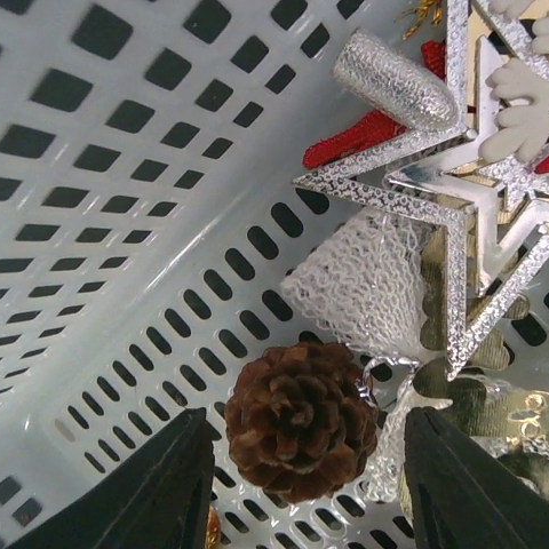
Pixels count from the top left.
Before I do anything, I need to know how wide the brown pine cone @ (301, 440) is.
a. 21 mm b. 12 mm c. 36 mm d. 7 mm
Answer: c
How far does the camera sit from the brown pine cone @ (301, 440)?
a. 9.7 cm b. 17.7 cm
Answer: a
